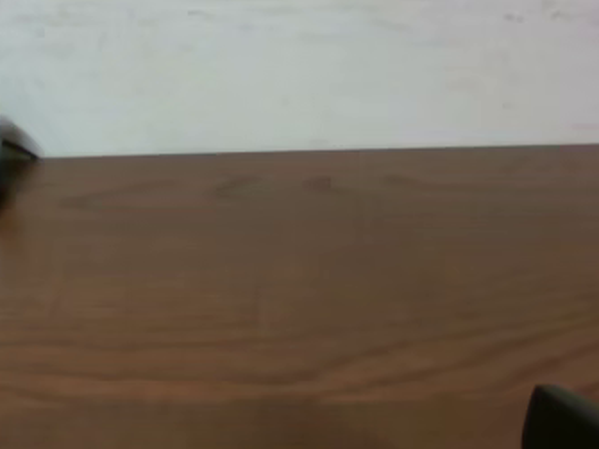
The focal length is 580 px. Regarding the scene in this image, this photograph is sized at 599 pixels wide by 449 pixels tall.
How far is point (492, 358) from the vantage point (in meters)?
0.363

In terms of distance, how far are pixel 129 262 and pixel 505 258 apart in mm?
285

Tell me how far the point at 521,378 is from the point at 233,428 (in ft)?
0.555

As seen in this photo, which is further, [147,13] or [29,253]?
[147,13]

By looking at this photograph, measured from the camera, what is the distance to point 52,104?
22.04 inches

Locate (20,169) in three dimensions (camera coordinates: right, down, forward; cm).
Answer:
(-28.8, -5.8, 56.5)

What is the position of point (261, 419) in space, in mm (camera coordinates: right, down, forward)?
(-21, 104, 307)

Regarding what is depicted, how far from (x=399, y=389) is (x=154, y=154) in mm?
377

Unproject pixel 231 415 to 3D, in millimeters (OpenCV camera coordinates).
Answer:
(-37, 103, 307)

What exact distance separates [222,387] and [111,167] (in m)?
0.331

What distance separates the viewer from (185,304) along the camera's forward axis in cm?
38.9

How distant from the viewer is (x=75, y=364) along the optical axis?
13.04 inches

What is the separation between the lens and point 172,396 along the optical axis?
1.038 feet

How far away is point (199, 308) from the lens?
0.386 metres

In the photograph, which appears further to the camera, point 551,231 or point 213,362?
point 551,231

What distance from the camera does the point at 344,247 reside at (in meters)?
0.465

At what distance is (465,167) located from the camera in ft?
2.017

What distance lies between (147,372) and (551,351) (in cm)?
24.4

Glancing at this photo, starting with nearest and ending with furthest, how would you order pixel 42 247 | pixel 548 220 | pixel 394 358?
pixel 394 358 → pixel 42 247 → pixel 548 220

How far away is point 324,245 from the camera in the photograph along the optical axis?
466 mm

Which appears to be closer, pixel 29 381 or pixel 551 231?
pixel 29 381

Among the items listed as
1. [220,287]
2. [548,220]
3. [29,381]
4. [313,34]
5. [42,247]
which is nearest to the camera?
[29,381]

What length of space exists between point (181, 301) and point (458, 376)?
0.591 feet
